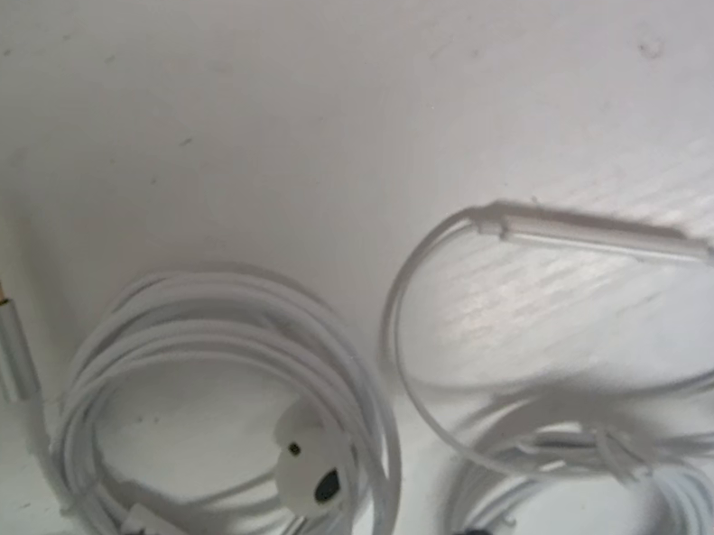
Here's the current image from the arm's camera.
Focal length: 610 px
Looking at the white coil @ column 203, row 288 and the spot at column 637, row 511, what sits nearer the lens is the white coil @ column 203, row 288.
The depth of the spot at column 430, row 265 is 4 inches.
Along the camera's viewing axis, the spot at column 39, row 48 is 4 inches out.
The camera is separated from the spot at column 606, row 167 by 4 inches.
Measured from the camera, the spot at column 41, row 3 is 4 inches away.
